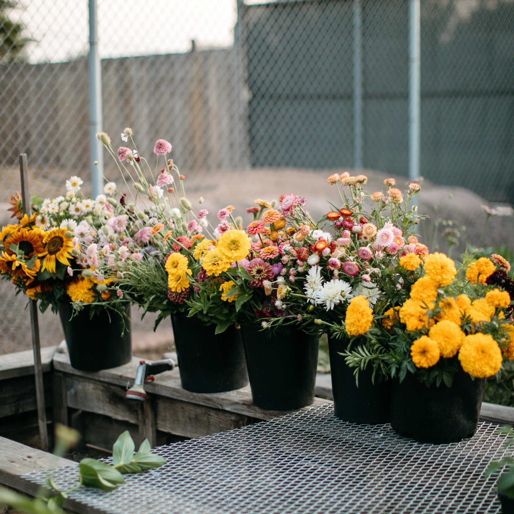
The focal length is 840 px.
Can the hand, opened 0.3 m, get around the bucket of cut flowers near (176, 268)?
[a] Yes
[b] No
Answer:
[b]
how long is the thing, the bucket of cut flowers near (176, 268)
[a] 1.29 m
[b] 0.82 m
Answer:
[b]
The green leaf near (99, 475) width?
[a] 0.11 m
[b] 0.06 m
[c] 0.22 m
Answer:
[b]
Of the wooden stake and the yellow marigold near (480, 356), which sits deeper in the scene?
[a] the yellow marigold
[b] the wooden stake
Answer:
[b]
